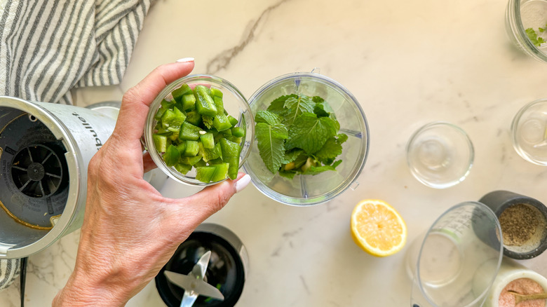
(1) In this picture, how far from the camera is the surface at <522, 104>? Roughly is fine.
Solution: The camera is separated from the surface at <522, 104> by 44 centimeters.
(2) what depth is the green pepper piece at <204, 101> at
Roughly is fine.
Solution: Relative to the camera, the green pepper piece at <204, 101> sits at a depth of 31 centimeters.
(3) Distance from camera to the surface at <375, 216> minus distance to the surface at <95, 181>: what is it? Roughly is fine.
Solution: The surface at <375, 216> is more remote from the camera than the surface at <95, 181> by 10 centimeters.
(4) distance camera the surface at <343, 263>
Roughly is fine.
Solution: From the viewpoint of this photo, the surface at <343, 263> is 44 centimeters away.
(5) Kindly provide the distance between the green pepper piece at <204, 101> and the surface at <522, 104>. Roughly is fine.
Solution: The distance separating the green pepper piece at <204, 101> and the surface at <522, 104> is roughly 31 centimeters.
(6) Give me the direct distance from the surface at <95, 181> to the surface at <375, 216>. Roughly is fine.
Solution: In the real scene, the surface at <95, 181> and the surface at <375, 216> are separated by 23 centimeters, point to point.
